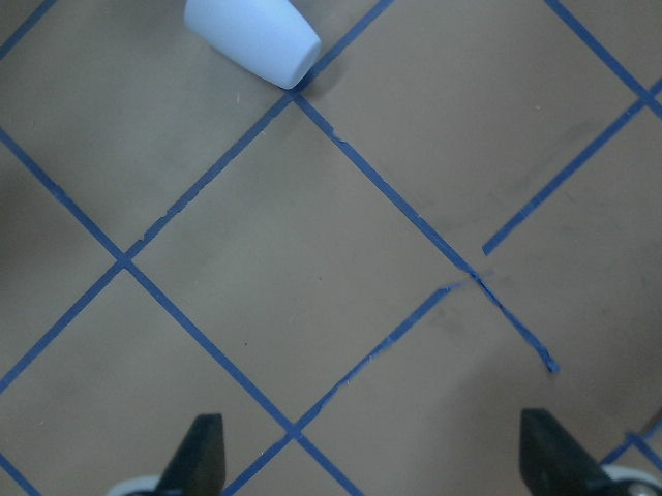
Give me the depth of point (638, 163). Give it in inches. Roughly 18.0 in.
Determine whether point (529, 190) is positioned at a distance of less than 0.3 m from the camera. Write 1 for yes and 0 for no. 0
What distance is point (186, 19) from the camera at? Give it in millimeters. Somewhere near 417 mm.
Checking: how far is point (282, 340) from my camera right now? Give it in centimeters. Somewhere near 48.0 cm.
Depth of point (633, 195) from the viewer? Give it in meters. Close to 0.460 m.
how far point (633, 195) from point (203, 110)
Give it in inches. Close to 16.8 in.
